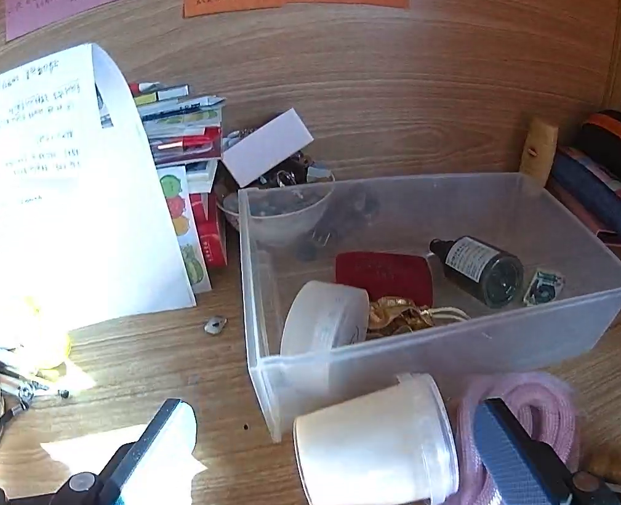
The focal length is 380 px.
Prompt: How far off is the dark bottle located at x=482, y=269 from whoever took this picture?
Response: 0.244 metres

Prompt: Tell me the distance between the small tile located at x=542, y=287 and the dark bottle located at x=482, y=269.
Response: 0.064 metres

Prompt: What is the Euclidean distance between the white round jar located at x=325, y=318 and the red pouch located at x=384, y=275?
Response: 0.115 metres

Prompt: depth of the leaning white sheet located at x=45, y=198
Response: 0.216 metres

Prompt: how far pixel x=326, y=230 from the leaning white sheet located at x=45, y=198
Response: 0.221 metres

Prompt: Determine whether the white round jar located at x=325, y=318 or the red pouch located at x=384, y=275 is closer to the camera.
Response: the white round jar

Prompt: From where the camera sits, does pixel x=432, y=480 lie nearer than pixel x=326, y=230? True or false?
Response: true

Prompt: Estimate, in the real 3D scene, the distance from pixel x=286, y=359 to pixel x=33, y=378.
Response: 0.230 metres

